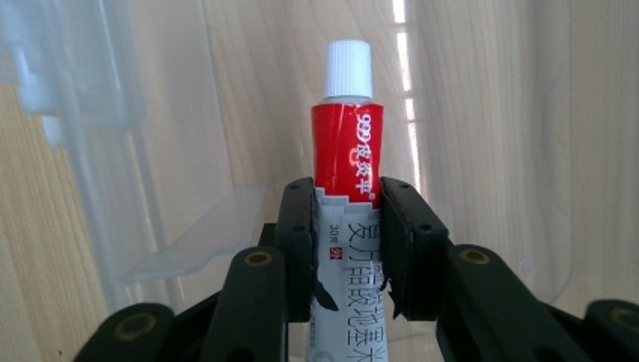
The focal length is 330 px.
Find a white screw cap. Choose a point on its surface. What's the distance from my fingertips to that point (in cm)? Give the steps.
Where the fingertips would meet: at (344, 200), depth ≈ 11.2 cm
White screw cap: at (348, 79), depth ≈ 8.4 cm
Forward = object depth − fingertip depth = 8.4 − 11.2 = -2.8 cm
Right of the fingertips ≈ -0.1 cm
Down from the fingertips ≈ -3.3 cm
Total distance = √(forward² + right² + down²) = √((-2.8)² + (-0.1)² + (-3.3)²) = 4.3 cm
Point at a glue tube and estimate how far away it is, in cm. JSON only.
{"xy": [347, 332], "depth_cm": 8.7}
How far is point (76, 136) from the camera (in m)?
0.143
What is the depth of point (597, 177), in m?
0.174
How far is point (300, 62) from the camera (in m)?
0.150
